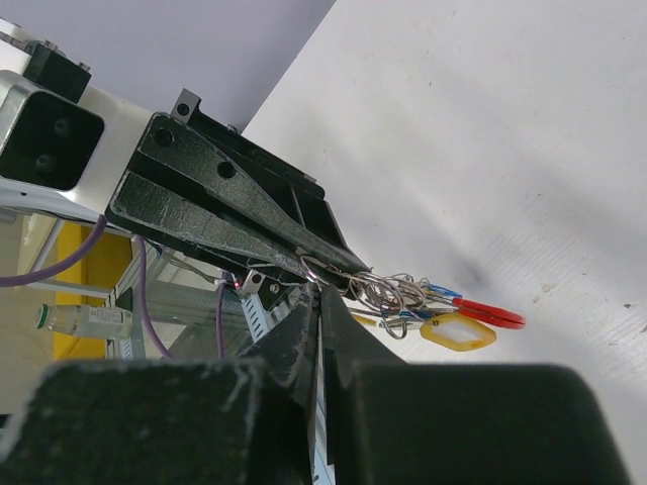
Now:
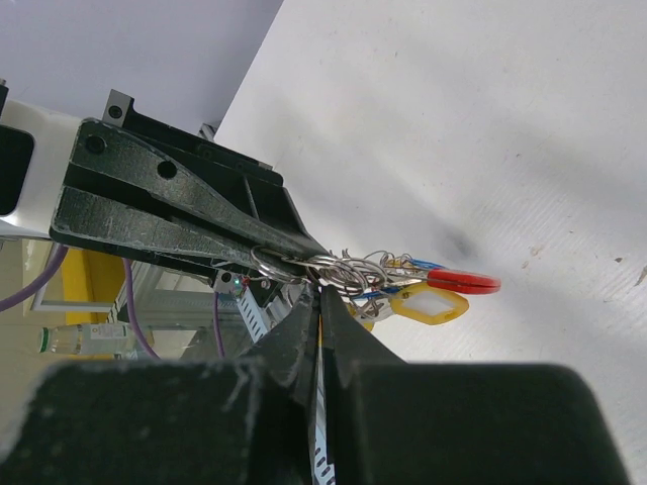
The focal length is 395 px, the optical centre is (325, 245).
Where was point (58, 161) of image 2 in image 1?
[123, 146]
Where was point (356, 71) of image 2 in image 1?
[388, 95]
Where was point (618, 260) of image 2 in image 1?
[626, 306]
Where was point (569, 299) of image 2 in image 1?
[576, 338]
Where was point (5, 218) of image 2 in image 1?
[64, 193]
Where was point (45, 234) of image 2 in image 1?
[96, 214]
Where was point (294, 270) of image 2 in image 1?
[337, 281]
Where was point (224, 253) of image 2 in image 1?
[271, 255]
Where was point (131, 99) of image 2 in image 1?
[199, 99]
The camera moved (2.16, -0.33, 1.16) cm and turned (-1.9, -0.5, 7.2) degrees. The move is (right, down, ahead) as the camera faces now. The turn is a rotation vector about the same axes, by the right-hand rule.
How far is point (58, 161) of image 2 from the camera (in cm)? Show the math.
In image 1: (123, 146)
Lens distortion: small
Corrected for the turn = (123, 146) rotated by (1.9, 0.5, -7.2) degrees = (114, 159)
Disparity in x = 114 - 58 = 56 px
Pixels from centre = 114 - 325 = -211 px
Depth = (focal length * move right - pixels from centre * move ahead) / disparity = (395 * 2.16 - (-211) * 1.16) / 56 = (853.2 - (-244.76)) / 56 = 1097.96 / 56 = 19.6 cm
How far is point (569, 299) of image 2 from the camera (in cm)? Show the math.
In image 1: (576, 338)
Lens distortion: small
Corrected for the turn = (576, 338) rotated by (1.9, 0.5, -7.2) degrees = (588, 293)
Disparity in x = 588 - 569 = 19 px
Pixels from centre = 588 - 325 = 263 px
Depth = (focal length * move right - pixels from centre * move ahead) / disparity = (395 * 2.16 - 263 * 1.16) / 19 = (853.2 - 305.08) / 19 = 548.12 / 19 = 28.8 cm
